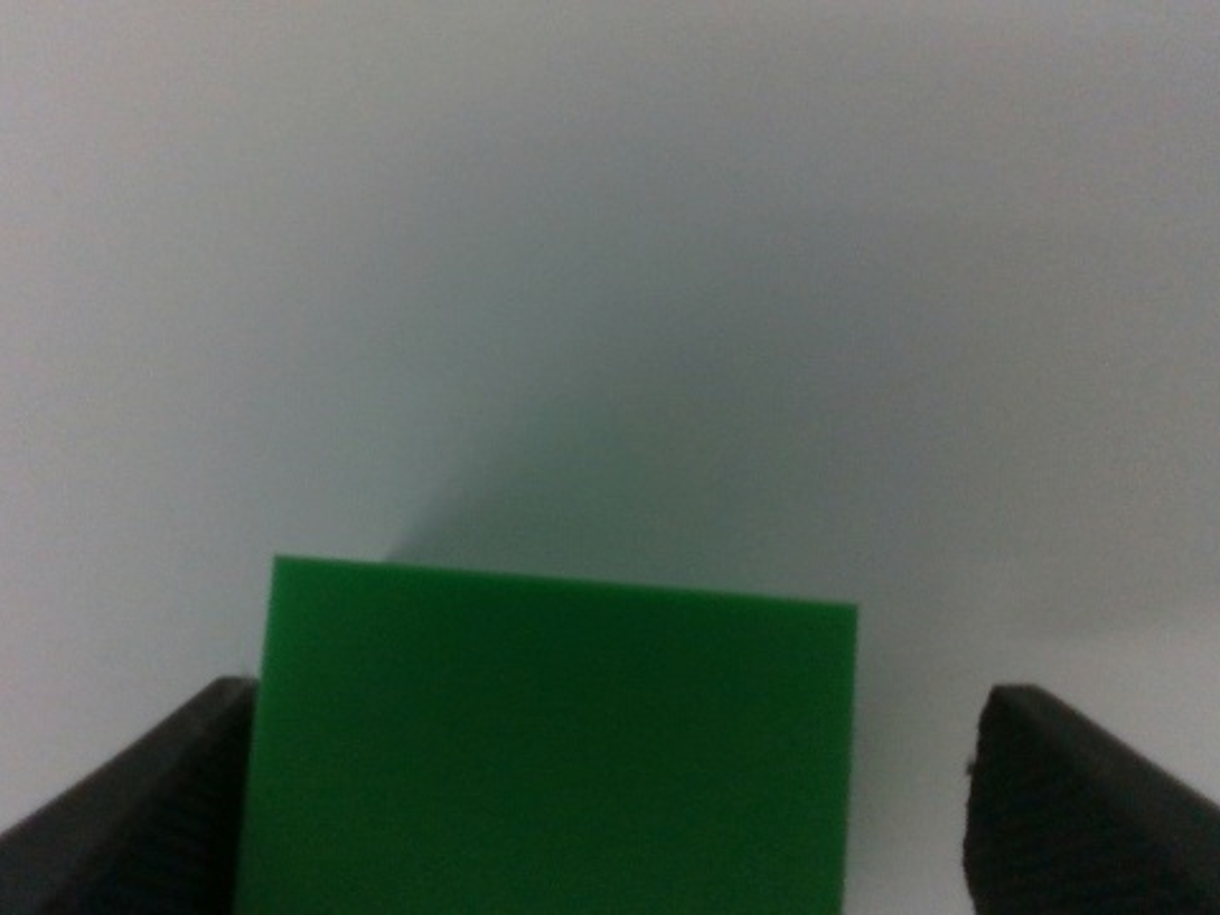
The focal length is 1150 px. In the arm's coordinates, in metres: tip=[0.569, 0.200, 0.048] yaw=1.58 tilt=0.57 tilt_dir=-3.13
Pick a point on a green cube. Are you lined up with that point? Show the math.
Green cube: pixel (562, 738)
Spot straight below the gripper: (618, 773)
Error right in the image: about -0.006 m
Error up in the image: about 0.004 m
Image right, in the arm's axes = (cos(yaw), sin(yaw)) = (cos(1.58), sin(1.58)) = (-0.009, 1.000)
Image up, in the arm's axes = (-sin(yaw), cos(yaw)) = (-1.000, -0.009)
Move = error right * image right + error up * image up = -0.006 * (-0.009, 1.000) + 0.004 * (-1.000, -0.009) = (-0.004, -0.006) m
New position = tip + move = (0.569, 0.200) + (-0.004, -0.006) = (0.565, 0.194) m
Length of the move = sqrt((-0.004)^2 + (-0.006)^2) = 0.007 m
Lined up (within 0.02 m)? 0.007 < 0.02, so yes
